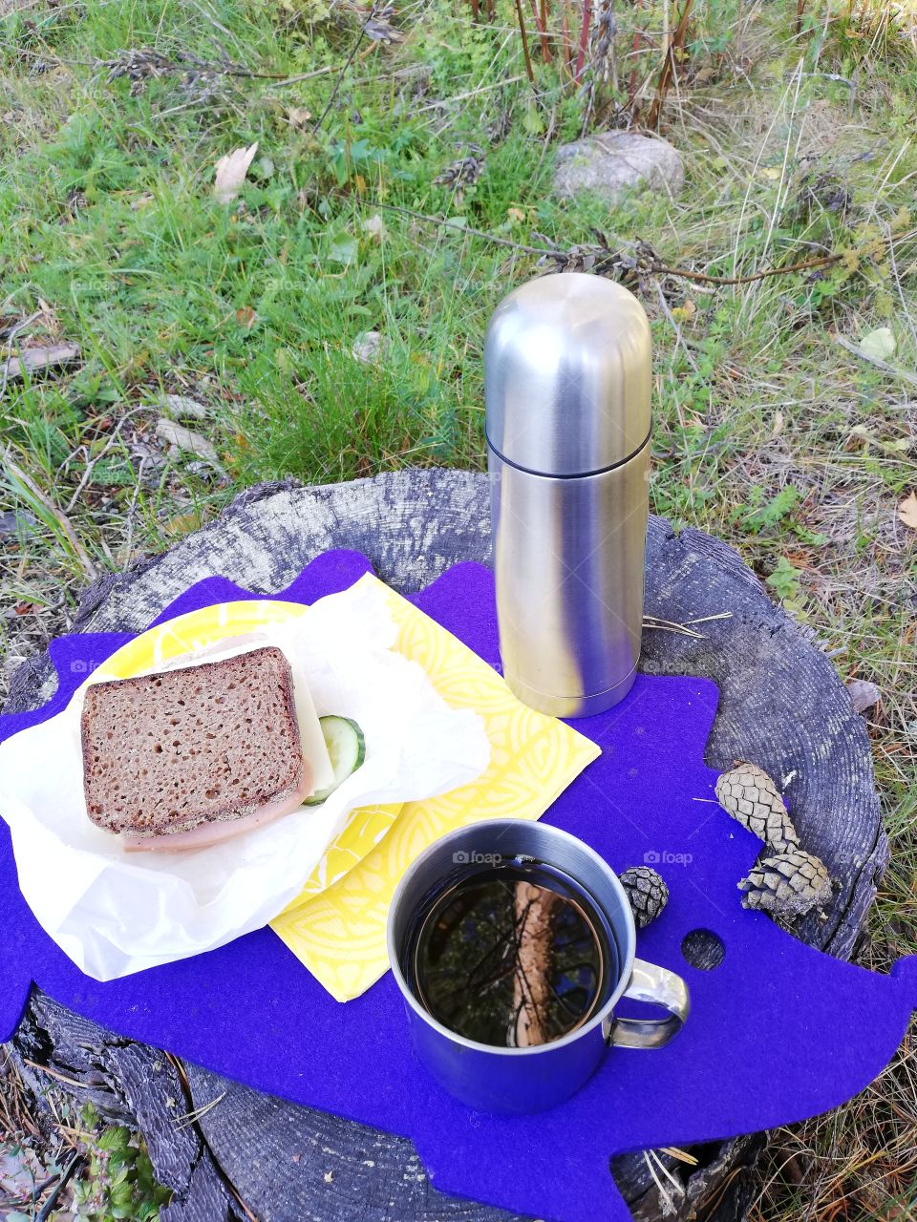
Nearer to camera: the metal mug, or the point at (194, 683)?
the metal mug

How much depth separates the thermos cap at (567, 375) from the patterned yellow napkin at (494, 794)?
approx. 10.4 cm

Give me the depth of the slice of ham at (223, 826).
approx. 57.0 cm

